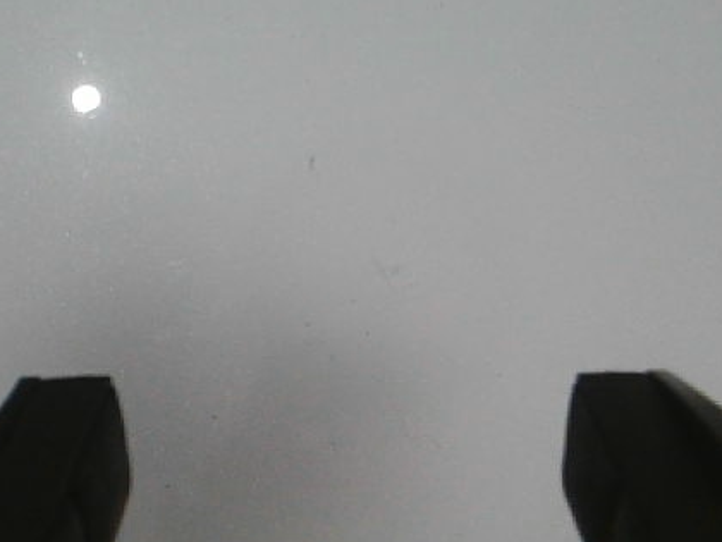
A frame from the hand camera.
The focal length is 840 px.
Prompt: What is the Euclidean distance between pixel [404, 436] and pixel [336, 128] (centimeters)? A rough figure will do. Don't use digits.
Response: Fourteen centimetres

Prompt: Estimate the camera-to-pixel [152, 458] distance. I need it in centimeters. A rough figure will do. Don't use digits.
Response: Thirty-four centimetres

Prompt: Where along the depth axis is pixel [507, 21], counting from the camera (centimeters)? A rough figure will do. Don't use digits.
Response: Forty-one centimetres

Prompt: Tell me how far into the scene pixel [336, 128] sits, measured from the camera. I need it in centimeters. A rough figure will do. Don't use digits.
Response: Thirty-nine centimetres

